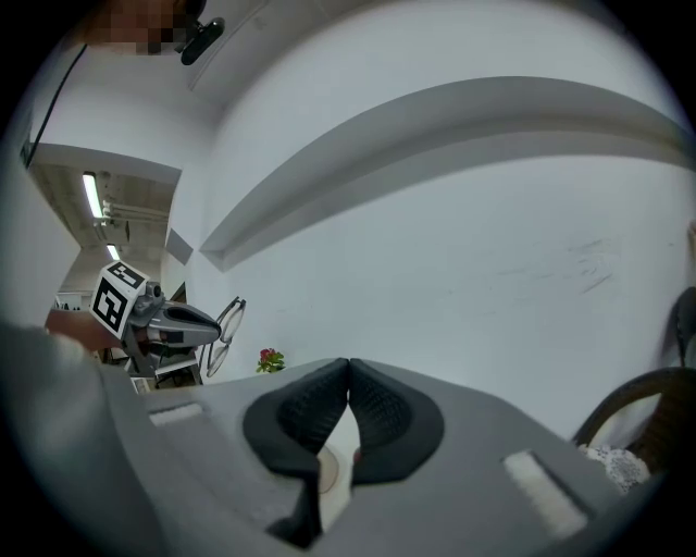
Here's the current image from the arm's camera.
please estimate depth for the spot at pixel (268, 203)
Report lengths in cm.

61.9 centimetres

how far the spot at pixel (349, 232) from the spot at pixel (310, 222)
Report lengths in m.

0.176 metres

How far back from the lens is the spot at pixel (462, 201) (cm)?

35.5 centimetres

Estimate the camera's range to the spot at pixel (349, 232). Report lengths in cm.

51.0 centimetres

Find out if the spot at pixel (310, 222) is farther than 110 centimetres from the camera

no

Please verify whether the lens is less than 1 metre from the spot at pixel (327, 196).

yes

